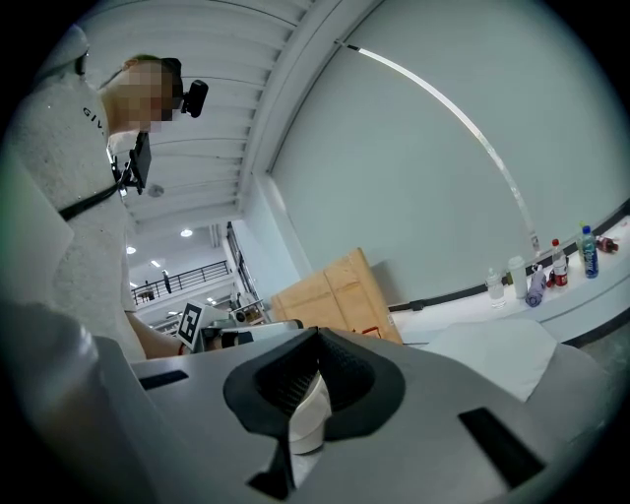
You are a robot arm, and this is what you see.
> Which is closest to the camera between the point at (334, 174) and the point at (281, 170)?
the point at (334, 174)
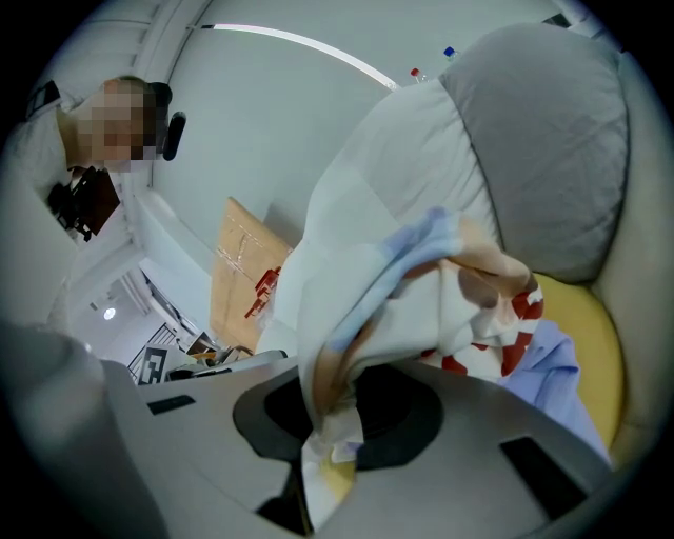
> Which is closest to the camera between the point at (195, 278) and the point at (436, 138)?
the point at (436, 138)
